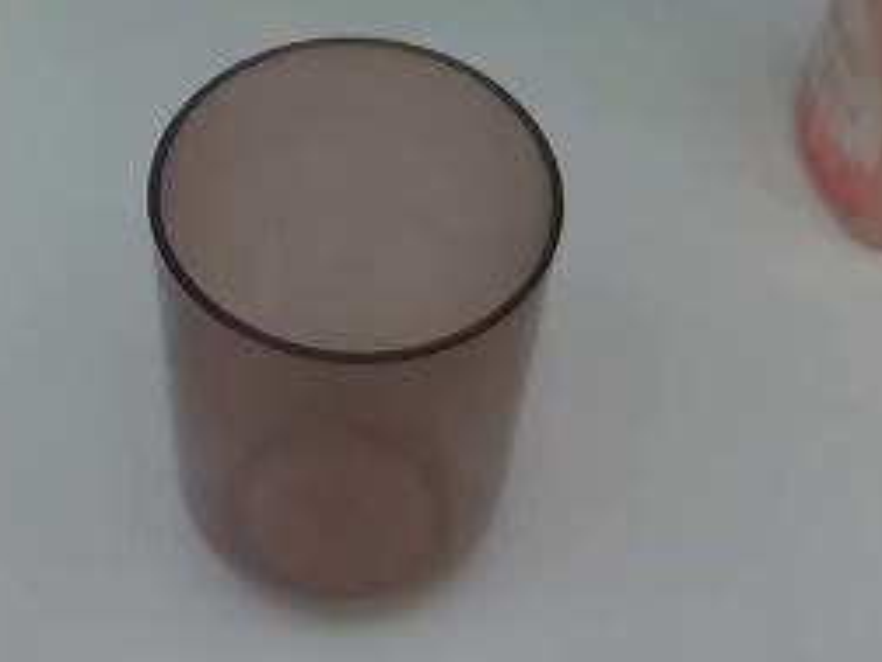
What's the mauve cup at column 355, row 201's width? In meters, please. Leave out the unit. 0.065
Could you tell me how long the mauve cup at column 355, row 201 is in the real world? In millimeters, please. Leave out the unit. 105
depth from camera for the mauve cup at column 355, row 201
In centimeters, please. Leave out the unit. 39.9
